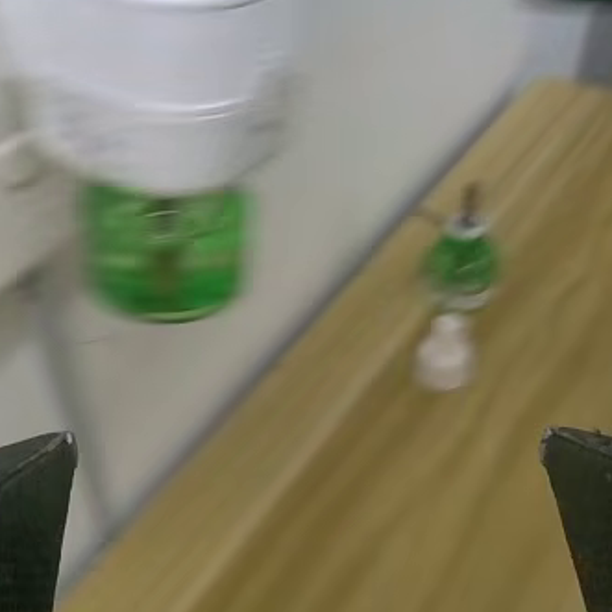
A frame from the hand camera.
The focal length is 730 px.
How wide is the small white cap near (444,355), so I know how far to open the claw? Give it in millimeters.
about 32mm
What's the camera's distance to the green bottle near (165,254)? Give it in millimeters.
about 184mm
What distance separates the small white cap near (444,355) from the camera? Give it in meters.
about 0.424m
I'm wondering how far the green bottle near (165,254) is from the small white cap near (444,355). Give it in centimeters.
about 27.5cm
